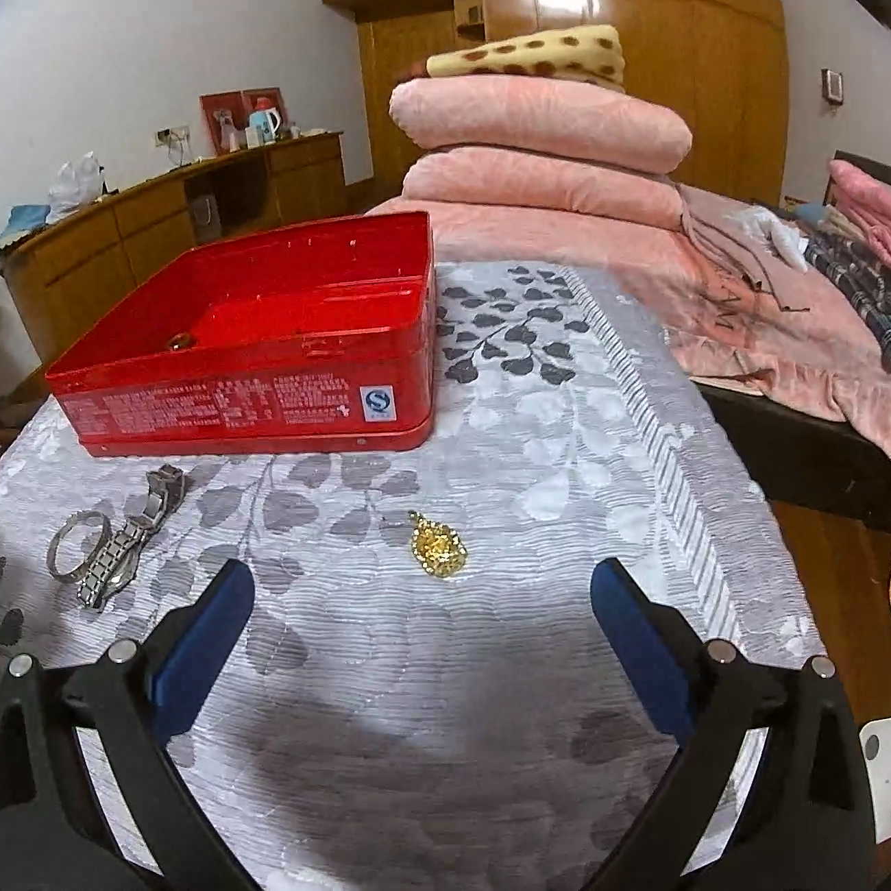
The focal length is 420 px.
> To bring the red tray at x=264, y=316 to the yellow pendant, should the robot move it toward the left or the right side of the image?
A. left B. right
B.
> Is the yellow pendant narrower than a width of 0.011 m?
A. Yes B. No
B.
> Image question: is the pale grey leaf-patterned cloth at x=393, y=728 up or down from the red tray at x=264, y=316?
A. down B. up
A.
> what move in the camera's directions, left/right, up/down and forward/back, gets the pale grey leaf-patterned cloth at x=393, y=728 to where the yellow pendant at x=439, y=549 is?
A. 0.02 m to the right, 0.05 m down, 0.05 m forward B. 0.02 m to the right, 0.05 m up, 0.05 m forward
B.
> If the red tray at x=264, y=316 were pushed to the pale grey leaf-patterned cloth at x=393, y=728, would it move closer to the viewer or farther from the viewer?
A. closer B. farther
A.
